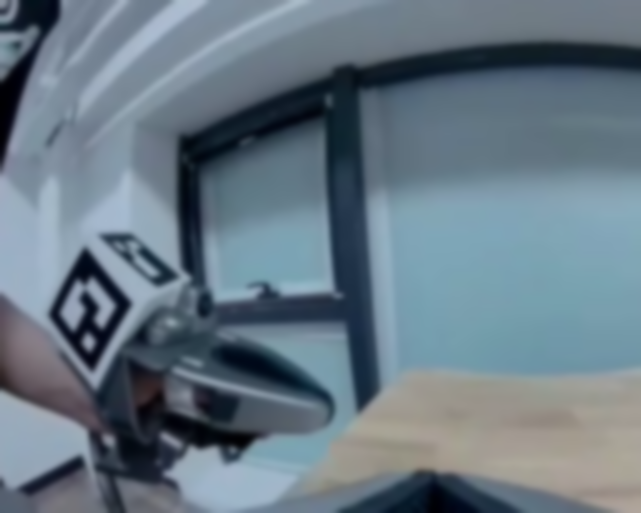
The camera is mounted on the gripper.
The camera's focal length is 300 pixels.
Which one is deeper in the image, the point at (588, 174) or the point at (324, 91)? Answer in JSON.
{"result": "point at (324, 91)"}

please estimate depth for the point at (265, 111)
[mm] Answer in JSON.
{"result_mm": 1430}

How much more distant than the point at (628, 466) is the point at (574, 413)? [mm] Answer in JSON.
{"result_mm": 152}

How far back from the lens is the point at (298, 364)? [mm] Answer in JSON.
{"result_mm": 1341}

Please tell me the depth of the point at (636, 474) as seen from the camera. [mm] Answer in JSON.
{"result_mm": 148}

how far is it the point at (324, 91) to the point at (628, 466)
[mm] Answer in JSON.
{"result_mm": 1489}

